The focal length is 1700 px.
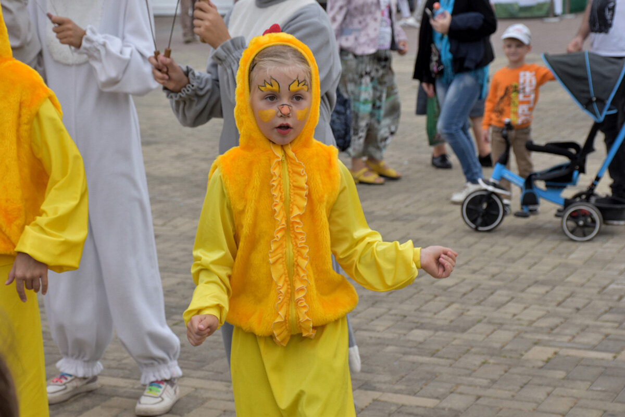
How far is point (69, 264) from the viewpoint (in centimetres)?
579

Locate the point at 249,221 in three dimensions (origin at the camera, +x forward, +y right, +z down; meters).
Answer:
(5.34, -0.20, 0.04)

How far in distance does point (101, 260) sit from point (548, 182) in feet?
20.8

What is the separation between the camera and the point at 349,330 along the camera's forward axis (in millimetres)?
7324

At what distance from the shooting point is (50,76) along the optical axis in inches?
298

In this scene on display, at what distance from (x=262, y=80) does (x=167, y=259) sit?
7.56 meters

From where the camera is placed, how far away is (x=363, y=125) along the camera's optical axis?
55.1 feet

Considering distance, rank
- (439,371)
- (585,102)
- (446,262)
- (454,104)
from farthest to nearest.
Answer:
(454,104)
(585,102)
(439,371)
(446,262)

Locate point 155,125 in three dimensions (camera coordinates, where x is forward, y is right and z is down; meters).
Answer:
(24.27, -2.24, -1.19)

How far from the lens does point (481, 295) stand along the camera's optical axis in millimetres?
10773

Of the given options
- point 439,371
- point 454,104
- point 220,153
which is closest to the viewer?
point 220,153

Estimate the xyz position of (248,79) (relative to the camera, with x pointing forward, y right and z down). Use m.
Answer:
(5.38, -0.20, -0.41)

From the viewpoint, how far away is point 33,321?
239 inches

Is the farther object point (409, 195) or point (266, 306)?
point (409, 195)

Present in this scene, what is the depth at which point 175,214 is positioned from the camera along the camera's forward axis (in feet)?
50.1

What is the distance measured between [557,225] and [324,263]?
872 centimetres

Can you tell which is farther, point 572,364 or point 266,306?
point 572,364

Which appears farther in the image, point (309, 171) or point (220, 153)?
point (220, 153)

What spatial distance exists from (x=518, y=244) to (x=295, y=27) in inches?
257

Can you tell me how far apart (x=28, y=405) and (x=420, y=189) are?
1109 cm

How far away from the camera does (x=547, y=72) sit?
13992 millimetres

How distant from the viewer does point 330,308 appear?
549cm

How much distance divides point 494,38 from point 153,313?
113 feet
